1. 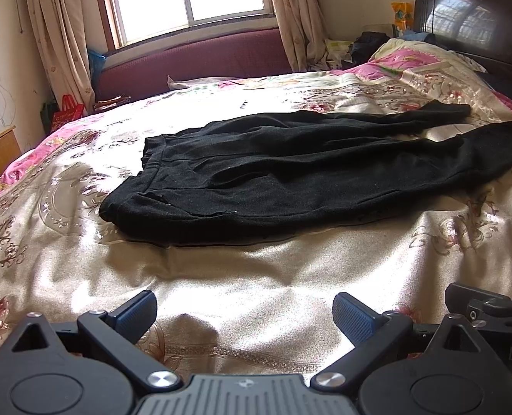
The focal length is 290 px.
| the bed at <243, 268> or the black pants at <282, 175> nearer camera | the bed |
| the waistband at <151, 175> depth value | 391 millimetres |
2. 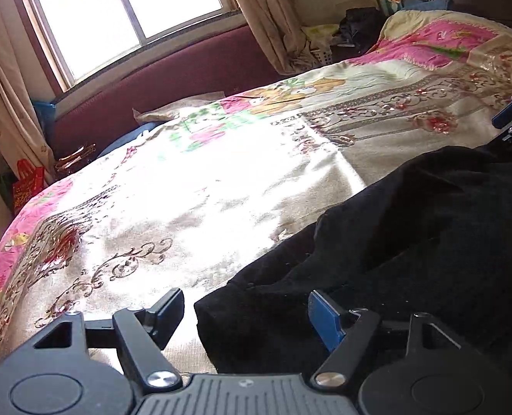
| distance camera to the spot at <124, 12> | 1575 millimetres |
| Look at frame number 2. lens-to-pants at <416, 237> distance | 218 millimetres |
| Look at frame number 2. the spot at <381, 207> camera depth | 245 millimetres |
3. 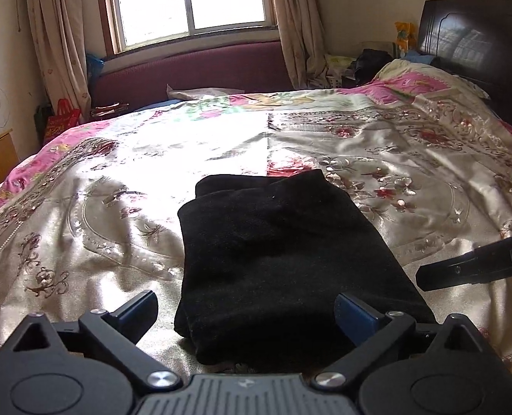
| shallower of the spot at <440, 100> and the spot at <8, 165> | the spot at <440, 100> |
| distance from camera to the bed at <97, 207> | 449 millimetres |
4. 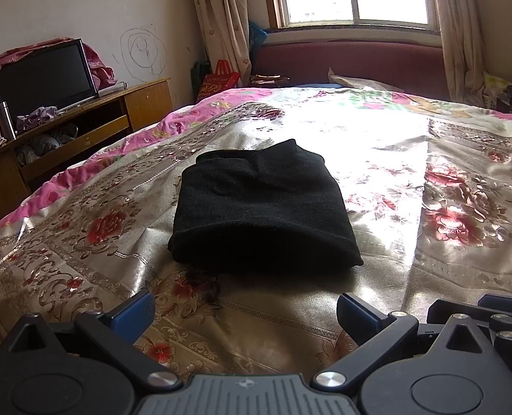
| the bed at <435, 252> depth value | 294 millimetres |
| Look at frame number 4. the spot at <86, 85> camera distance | 1396 millimetres |
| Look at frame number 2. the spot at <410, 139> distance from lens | 381 millimetres |
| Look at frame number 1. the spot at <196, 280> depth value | 243 millimetres |
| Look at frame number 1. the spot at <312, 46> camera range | 1958 millimetres |
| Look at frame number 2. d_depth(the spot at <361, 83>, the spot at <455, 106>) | 219 millimetres |
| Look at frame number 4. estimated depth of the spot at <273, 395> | 51 millimetres |
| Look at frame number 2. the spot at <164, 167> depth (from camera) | 583 millimetres |
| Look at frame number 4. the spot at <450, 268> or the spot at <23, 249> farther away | the spot at <23, 249> |
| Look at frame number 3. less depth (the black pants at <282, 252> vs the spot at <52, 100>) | the black pants at <282, 252> |
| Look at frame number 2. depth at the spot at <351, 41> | 1254 millimetres |
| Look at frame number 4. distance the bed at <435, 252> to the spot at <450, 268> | 29 millimetres |
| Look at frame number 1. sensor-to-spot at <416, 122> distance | 527 millimetres |
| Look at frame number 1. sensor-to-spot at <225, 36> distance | 1982 millimetres |
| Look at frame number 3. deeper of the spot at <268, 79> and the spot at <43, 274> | the spot at <268, 79> |
